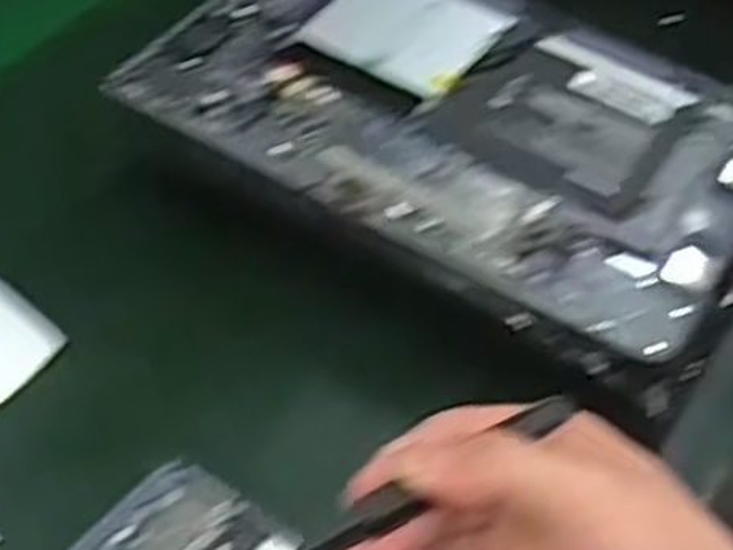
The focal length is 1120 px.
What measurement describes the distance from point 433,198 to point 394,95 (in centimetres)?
6.6

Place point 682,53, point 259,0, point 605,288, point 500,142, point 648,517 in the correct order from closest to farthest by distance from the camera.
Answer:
point 648,517, point 605,288, point 500,142, point 259,0, point 682,53

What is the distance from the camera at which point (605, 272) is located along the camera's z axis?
425 millimetres

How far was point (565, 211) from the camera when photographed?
44.3 cm

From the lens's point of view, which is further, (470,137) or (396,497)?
(470,137)

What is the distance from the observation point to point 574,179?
457 millimetres

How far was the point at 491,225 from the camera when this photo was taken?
434mm

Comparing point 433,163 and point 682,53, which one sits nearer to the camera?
point 433,163

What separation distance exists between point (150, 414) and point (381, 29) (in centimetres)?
20.0

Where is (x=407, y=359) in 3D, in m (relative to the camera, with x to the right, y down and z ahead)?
(0.016, 0.034, 0.448)

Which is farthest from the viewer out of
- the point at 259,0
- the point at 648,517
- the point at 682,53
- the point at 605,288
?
the point at 682,53

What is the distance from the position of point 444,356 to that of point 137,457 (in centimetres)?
12.6

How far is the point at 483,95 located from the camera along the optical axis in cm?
48.8

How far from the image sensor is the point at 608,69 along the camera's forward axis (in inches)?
20.08

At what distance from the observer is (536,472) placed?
1.043 feet

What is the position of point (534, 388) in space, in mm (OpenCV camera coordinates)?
(63, 42, 417)

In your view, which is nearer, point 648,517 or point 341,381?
point 648,517

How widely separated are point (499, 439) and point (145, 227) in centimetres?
20.5

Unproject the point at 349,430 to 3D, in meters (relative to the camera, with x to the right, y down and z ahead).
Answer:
(-0.007, 0.061, 0.444)

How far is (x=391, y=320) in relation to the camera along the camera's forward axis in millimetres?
452

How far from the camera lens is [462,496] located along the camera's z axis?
12.56 inches

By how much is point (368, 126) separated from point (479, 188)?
58mm

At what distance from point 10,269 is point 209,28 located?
13.7 centimetres
